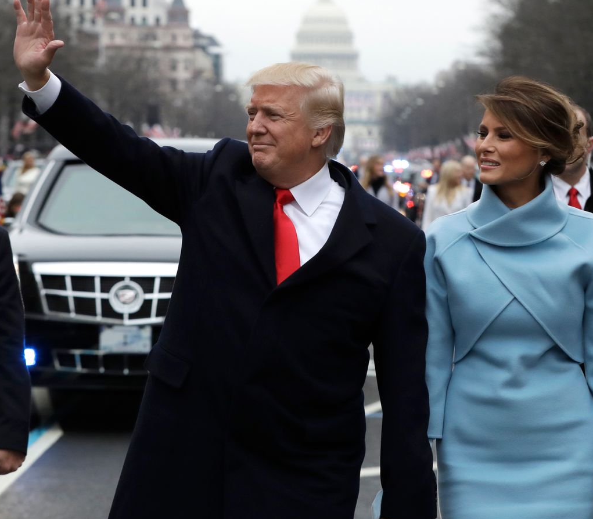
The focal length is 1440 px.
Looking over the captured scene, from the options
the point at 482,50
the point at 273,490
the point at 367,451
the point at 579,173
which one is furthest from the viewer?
the point at 482,50

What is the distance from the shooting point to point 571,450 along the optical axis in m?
3.73

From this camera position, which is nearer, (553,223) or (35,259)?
(553,223)

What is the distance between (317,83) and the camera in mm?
3672

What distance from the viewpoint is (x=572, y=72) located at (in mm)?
46793

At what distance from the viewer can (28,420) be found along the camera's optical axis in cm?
440

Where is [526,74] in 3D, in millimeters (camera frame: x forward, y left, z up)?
(51021, -8135, 6563)

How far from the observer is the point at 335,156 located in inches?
151

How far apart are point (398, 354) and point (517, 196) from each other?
25.1 inches

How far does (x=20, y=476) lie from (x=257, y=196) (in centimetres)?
442

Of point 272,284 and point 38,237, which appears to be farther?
point 38,237

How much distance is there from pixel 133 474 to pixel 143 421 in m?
0.13

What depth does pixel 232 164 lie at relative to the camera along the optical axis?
12.1 feet

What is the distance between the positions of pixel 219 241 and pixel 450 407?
77 cm

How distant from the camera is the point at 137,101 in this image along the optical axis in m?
74.9

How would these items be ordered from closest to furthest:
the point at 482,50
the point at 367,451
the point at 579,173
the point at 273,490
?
the point at 273,490
the point at 579,173
the point at 367,451
the point at 482,50

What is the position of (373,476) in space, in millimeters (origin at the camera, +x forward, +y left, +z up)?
(7815, -416, -1178)

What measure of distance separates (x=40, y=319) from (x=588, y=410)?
5.37 m

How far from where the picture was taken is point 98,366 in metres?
8.58

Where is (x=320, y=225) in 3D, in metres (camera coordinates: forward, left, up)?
(3.66, -0.06, 0.09)

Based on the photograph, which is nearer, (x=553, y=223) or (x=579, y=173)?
(x=553, y=223)

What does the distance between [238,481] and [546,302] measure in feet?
3.10

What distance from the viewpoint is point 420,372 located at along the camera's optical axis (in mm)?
3636
